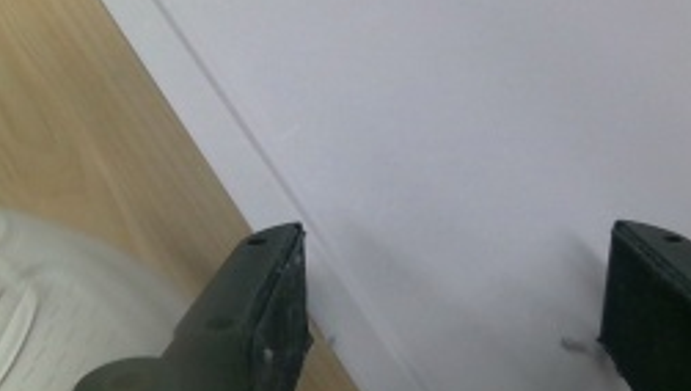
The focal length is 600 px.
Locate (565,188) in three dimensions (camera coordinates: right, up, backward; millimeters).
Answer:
(39, 1, -103)

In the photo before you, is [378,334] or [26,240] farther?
[26,240]

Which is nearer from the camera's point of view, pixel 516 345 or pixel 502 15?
pixel 516 345

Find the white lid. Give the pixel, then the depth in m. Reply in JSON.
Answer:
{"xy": [590, 78], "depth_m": 0.116}

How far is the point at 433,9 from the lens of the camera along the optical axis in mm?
117

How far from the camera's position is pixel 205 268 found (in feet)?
0.959

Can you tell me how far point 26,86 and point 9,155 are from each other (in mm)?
39

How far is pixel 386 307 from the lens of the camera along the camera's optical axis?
0.090 metres

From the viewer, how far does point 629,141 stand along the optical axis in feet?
0.365

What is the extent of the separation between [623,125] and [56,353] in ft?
0.851

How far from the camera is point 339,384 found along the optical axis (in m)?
0.269

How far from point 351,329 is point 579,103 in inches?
2.48

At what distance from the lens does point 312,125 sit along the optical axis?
0.102 m

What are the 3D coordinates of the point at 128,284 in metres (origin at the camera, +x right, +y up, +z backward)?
(-0.102, -0.043, -0.291)

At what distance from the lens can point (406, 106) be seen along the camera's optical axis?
0.105 metres

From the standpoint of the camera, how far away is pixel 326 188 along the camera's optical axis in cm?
9.8

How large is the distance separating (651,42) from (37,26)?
0.326 m

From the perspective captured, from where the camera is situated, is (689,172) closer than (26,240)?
Yes
